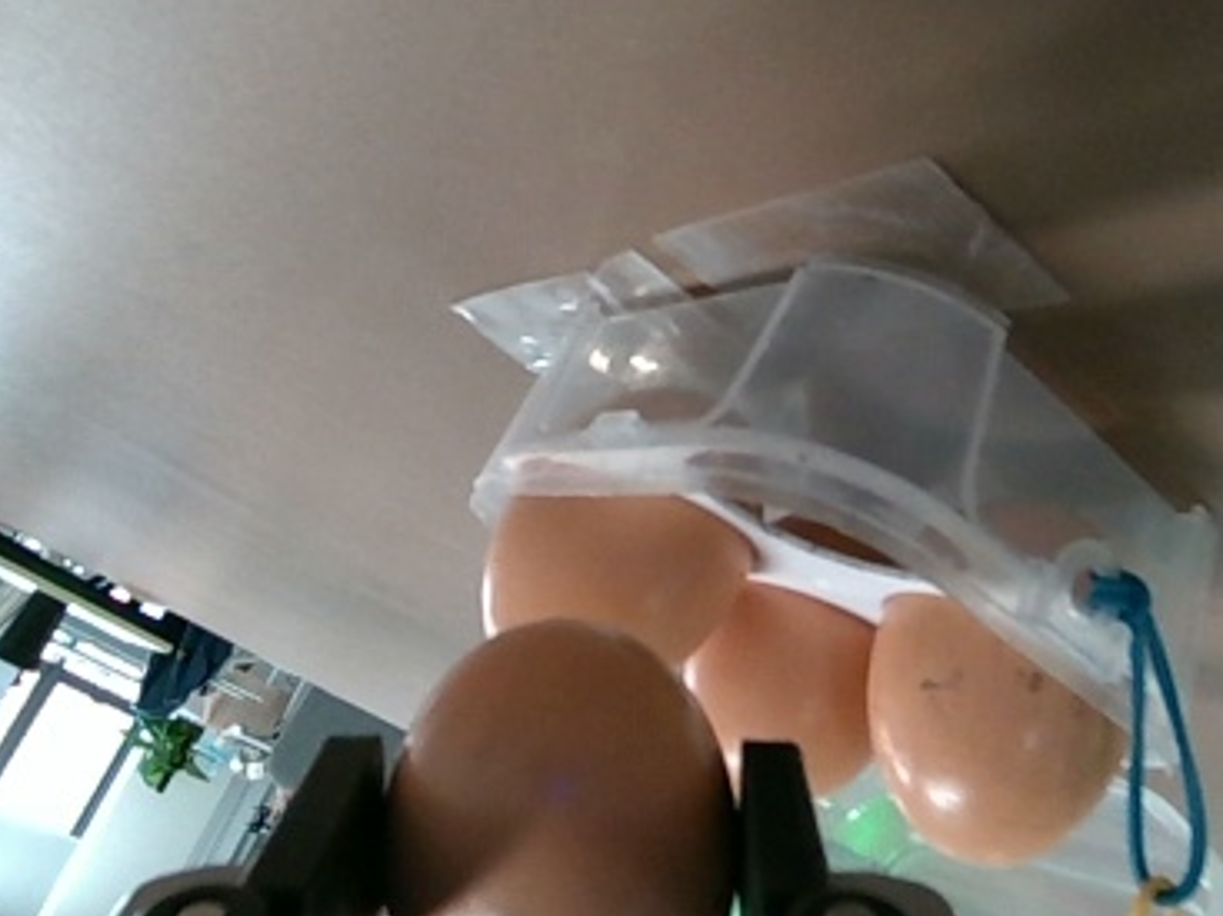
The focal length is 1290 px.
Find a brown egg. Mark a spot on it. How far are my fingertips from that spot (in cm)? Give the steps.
Where the fingertips would meet: at (566, 810), depth: about 16.4 cm
Brown egg: at (994, 754), depth: about 18.7 cm
Ahead = object depth - fingertip depth = 18.7 - 16.4 = 2.3 cm
Right of the fingertips: about 6.1 cm
Down from the fingertips: about 0.0 cm
Total distance = sqrt(ahead^2 + right^2 + down^2) = sqrt(2.3^2 + 6.1^2 + 0.0^2) = 6.5 cm
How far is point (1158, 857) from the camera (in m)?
0.208
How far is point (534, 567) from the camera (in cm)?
20.1
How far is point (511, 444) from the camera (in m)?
0.215
